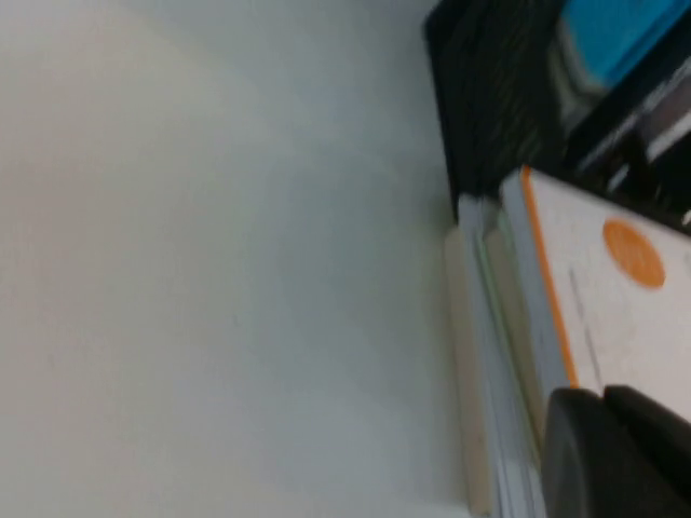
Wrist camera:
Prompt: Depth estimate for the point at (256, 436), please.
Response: 290 millimetres.

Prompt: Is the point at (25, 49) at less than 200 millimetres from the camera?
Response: Nope.

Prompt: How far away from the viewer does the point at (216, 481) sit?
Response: 271 millimetres.

